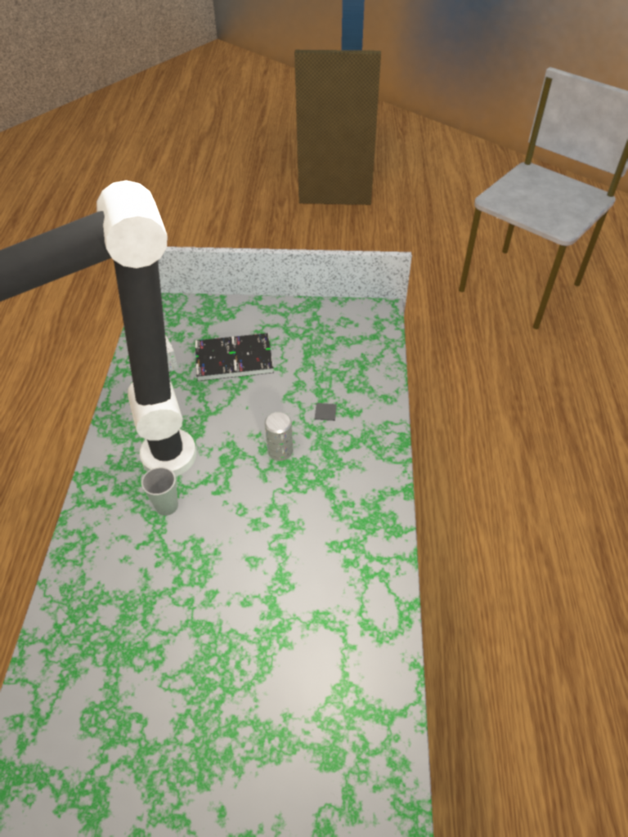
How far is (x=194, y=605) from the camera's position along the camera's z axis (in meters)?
1.45

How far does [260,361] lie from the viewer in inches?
74.40

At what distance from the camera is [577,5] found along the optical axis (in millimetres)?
3169

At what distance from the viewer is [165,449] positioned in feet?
5.30

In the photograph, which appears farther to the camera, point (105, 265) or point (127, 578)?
point (105, 265)

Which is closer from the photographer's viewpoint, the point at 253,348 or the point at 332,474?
the point at 332,474

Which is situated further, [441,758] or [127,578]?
[441,758]

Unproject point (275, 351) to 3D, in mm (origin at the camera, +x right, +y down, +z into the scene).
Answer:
(-113, -194, 1941)

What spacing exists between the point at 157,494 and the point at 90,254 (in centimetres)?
57.0

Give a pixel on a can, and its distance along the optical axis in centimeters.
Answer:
[279,436], 160.7 centimeters

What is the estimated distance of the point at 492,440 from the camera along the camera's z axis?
249.6 cm

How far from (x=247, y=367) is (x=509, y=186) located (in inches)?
61.53

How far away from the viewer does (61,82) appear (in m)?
4.16

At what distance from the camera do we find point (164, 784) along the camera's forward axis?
122.5 centimetres

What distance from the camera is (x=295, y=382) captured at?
186.2 cm

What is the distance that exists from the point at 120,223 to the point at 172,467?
686 mm

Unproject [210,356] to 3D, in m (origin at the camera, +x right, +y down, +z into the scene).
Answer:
(-0.296, -0.177, 1.904)

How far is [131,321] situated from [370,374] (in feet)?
2.54

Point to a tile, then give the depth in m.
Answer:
[325, 411], 1.789 m
